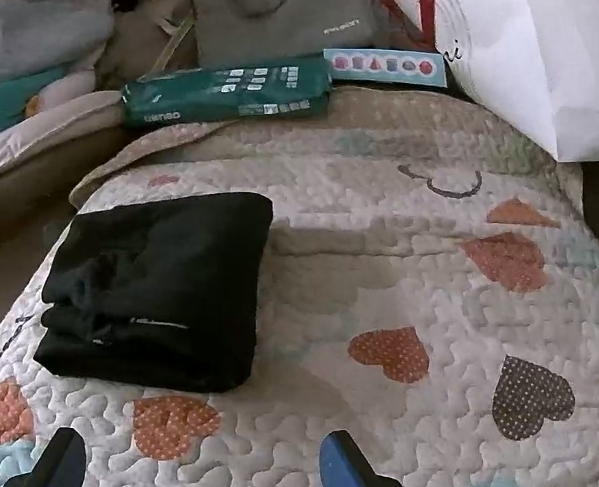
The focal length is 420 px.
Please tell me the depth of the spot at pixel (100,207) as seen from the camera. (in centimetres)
about 51 centimetres
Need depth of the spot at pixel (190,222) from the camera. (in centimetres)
about 34 centimetres
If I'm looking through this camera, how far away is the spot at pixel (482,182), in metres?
about 0.53 metres
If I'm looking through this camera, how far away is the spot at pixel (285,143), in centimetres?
about 63 centimetres
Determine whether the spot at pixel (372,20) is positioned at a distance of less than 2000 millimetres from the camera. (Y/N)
Y
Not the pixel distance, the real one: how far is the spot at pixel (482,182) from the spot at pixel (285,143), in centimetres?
about 29 centimetres
